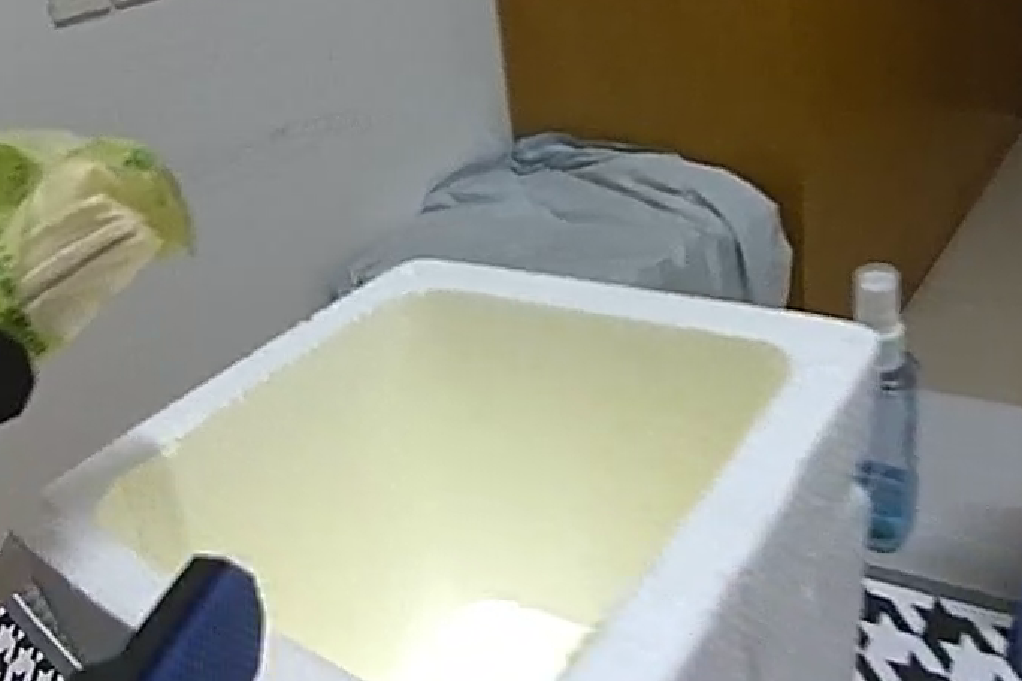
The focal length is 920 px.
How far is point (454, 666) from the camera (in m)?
0.326
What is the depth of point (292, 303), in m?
1.363
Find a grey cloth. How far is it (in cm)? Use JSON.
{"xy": [559, 206], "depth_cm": 149.1}
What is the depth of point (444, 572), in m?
0.341
